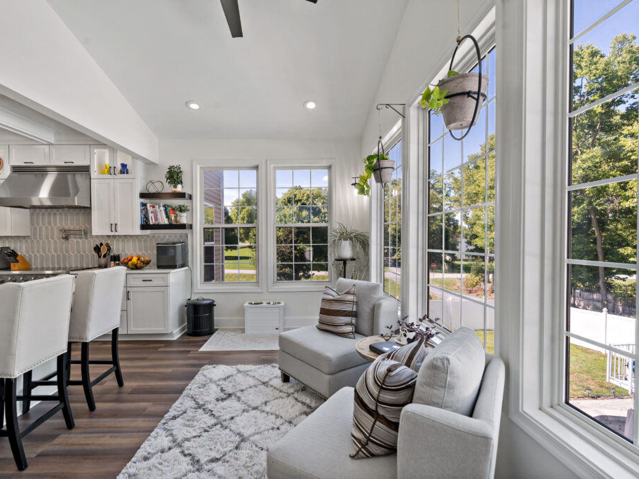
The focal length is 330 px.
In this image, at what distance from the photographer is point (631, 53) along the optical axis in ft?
3.48

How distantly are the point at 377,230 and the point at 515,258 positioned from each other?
2.93 meters

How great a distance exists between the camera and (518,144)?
1.37 meters

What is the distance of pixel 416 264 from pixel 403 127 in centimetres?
115

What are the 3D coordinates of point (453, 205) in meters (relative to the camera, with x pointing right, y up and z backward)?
(0.87, 0.22, -2.21)

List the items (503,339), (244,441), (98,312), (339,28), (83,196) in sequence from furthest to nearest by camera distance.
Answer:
(83,196) → (339,28) → (98,312) → (244,441) → (503,339)

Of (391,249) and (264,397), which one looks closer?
(264,397)

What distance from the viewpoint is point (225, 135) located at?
468 cm

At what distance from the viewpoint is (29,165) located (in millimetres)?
4202

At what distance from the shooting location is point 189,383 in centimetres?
292

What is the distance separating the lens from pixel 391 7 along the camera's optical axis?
111 inches

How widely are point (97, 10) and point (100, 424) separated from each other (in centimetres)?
341

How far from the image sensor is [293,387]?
9.39 ft

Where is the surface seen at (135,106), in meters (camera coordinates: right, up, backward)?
(-2.30, 1.66, -4.05)

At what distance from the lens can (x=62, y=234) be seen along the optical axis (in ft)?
14.5

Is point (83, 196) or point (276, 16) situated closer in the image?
point (276, 16)

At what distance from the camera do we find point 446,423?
1.03 m

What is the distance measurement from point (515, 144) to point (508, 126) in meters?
0.10

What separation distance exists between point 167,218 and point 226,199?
86 centimetres

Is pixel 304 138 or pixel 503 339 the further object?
pixel 304 138

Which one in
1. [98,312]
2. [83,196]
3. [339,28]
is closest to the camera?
[98,312]

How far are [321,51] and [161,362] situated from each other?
11.9 feet

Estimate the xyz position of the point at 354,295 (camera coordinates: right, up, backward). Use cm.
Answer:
(31, -50, -300)
